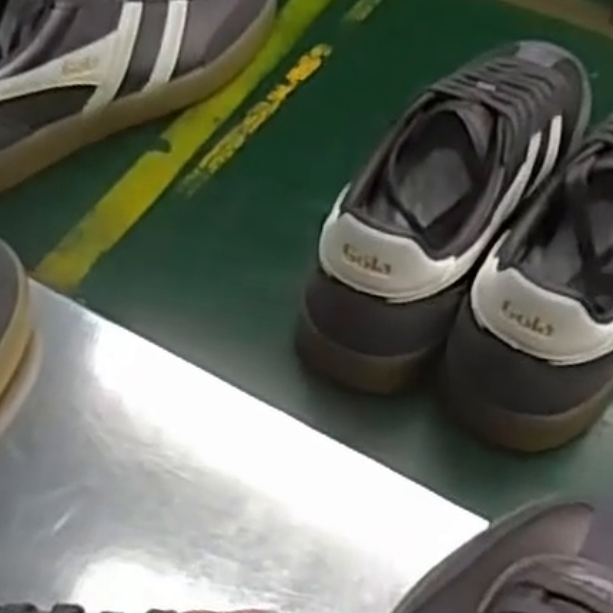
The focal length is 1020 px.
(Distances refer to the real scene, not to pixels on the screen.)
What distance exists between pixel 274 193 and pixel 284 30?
129 mm

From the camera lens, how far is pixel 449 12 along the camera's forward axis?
0.683 m

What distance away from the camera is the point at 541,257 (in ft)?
1.653

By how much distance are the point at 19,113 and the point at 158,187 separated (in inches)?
3.34

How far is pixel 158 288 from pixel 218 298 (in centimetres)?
3.2

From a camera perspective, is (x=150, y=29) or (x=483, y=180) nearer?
(x=483, y=180)

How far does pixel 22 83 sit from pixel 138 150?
0.085 m

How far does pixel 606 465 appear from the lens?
18.90 inches

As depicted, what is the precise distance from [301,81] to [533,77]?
149mm

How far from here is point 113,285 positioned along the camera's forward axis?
51.6 cm

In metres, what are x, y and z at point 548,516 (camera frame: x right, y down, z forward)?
(0.087, 0.076, 0.377)

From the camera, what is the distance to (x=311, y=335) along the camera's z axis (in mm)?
490

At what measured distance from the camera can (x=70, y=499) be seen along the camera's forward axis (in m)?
0.407

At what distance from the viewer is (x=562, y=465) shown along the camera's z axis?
1.599 feet

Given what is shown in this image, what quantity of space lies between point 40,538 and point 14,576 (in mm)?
18

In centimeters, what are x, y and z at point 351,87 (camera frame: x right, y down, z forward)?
(2.7, -13.4, 62.2)

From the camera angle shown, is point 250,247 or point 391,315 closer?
point 391,315

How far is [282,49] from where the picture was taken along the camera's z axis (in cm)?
63.3

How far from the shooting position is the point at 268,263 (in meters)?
0.555

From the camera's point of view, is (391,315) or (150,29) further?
(150,29)

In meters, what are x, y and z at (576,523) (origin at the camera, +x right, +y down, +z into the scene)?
(0.096, 0.077, 0.371)
